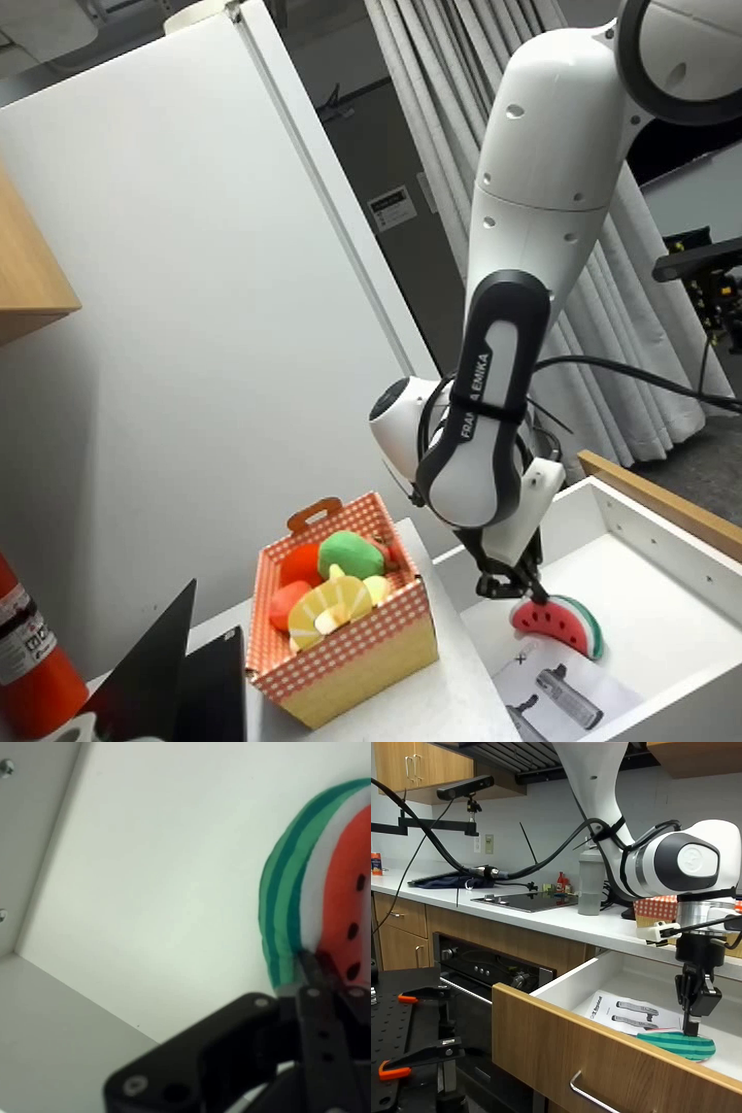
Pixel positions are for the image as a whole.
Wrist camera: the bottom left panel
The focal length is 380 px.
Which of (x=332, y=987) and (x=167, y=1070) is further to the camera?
(x=332, y=987)

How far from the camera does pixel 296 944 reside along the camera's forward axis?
159 mm

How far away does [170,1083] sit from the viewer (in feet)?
0.29

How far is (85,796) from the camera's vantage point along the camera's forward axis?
0.23 meters

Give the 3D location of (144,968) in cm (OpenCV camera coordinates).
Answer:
(-2.7, 2.7, 25.7)

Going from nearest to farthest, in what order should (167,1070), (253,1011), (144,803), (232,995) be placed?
1. (167,1070)
2. (253,1011)
3. (144,803)
4. (232,995)

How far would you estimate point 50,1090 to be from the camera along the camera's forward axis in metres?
0.22

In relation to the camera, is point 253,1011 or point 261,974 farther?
point 261,974

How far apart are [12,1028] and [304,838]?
200 mm

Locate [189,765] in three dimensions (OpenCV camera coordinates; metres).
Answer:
(0.002, -0.086, 0.202)

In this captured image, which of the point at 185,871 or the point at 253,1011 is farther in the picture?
the point at 185,871

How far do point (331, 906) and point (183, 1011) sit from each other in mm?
136

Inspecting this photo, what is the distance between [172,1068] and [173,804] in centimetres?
15.6

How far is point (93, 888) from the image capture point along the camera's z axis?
24.9 centimetres

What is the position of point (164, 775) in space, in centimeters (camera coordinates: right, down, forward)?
(-1.1, -8.2, 20.8)

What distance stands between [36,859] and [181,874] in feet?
0.30

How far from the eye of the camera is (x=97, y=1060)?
0.25 metres

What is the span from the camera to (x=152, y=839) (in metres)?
0.22

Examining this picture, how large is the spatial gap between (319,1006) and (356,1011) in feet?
0.04

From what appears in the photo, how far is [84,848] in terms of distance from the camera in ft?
0.79

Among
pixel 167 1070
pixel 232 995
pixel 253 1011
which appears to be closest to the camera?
pixel 167 1070

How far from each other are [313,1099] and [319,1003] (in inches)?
1.93

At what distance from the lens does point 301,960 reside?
0.15m
